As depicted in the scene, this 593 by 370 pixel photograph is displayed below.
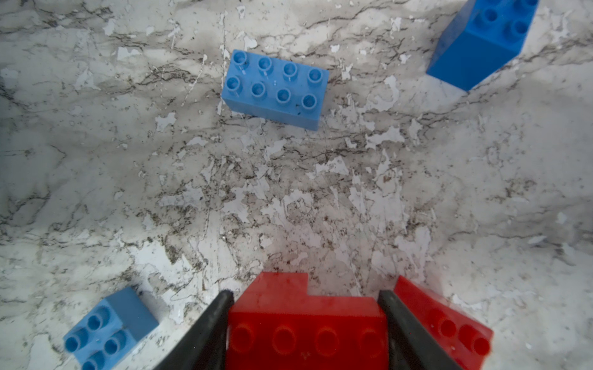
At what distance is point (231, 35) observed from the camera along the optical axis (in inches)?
6.25

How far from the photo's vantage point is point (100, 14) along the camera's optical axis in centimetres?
16.4

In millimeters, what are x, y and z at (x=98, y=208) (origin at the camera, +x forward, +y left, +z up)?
(151, 138, -15)

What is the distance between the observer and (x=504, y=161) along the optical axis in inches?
5.59

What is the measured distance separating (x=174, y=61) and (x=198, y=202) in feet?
0.329

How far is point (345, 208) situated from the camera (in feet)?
0.472

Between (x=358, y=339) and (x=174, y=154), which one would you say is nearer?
(x=358, y=339)

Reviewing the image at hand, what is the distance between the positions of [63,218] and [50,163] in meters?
0.039

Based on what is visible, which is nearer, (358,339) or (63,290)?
(358,339)

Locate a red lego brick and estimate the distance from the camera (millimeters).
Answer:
(307, 327), 78 millimeters

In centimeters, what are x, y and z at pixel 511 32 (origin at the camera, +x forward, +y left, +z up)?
(10.8, -11.2, 7.4)

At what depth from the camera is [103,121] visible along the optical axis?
0.157m

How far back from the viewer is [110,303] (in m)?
0.127

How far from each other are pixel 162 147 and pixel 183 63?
0.060m

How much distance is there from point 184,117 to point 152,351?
14.9 centimetres

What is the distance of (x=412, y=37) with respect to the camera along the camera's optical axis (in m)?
0.153

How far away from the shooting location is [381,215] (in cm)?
14.2

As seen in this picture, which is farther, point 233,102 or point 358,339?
point 233,102
